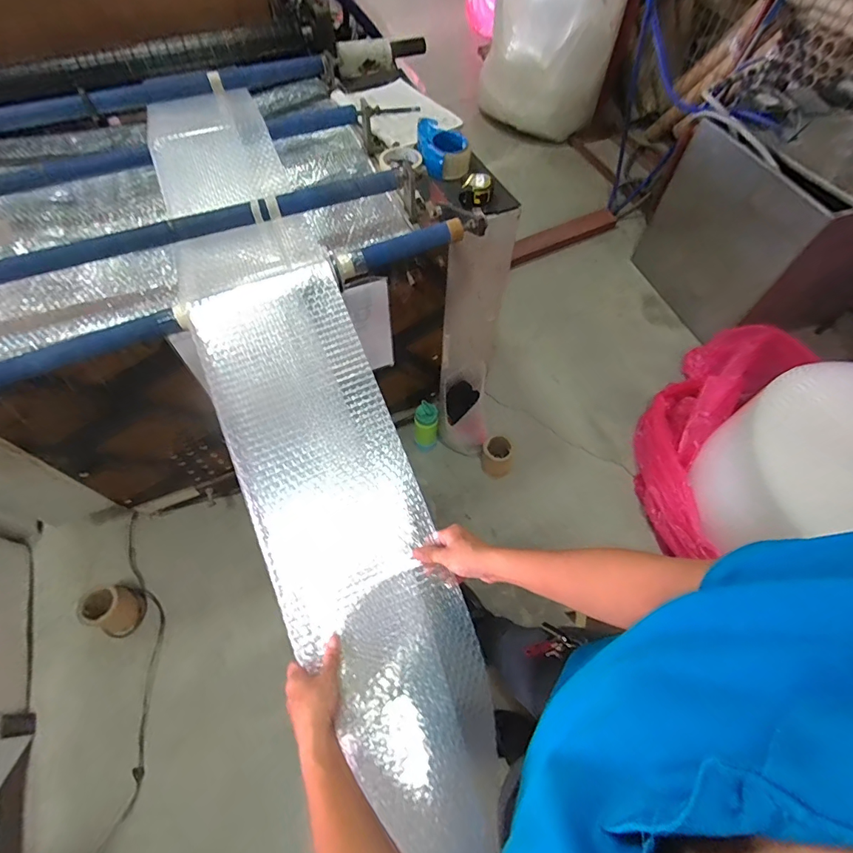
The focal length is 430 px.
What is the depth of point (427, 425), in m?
1.346
